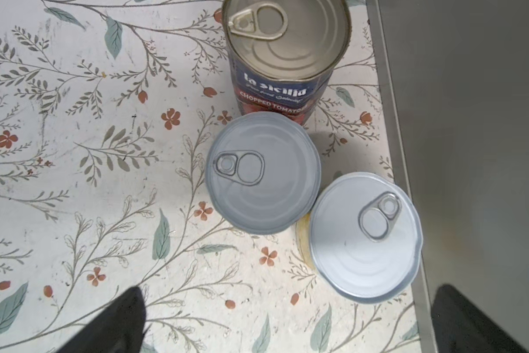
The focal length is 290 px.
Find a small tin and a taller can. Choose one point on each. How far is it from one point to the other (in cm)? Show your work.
Small tin: at (263, 159), depth ≈ 19.3 cm
Taller can: at (286, 24), depth ≈ 16.7 cm
Gap in the image plane ≈ 7.5 cm
Depth gap = 19.3 − 16.7 = 2.6 cm
Total distance = √(gap in the image plane² + depth gap²) = √(7.5² + 2.6²) = 7.9 cm
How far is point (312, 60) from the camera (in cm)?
16.6
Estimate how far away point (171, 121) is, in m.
0.253
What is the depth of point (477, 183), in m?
0.178
